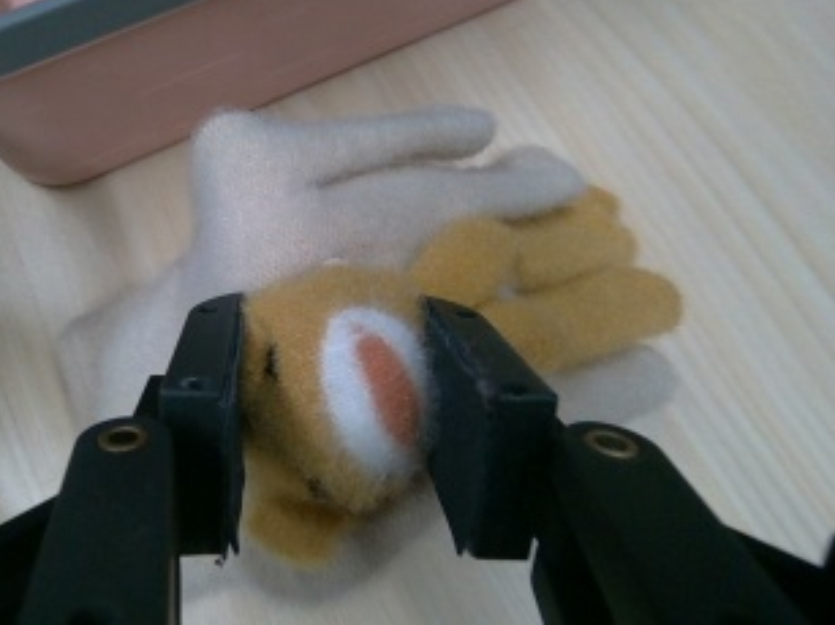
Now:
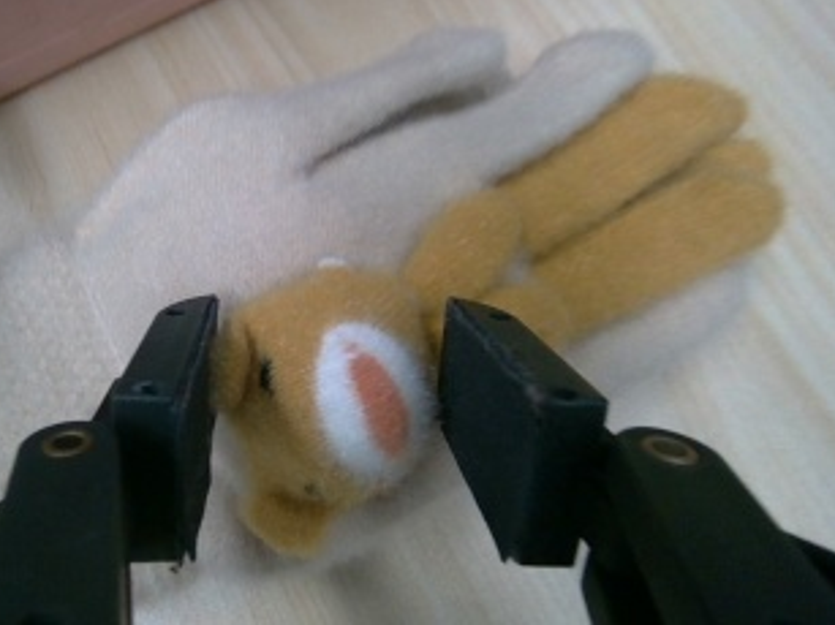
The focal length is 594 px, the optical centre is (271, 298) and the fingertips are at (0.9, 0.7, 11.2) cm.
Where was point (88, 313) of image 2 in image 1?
[152, 346]
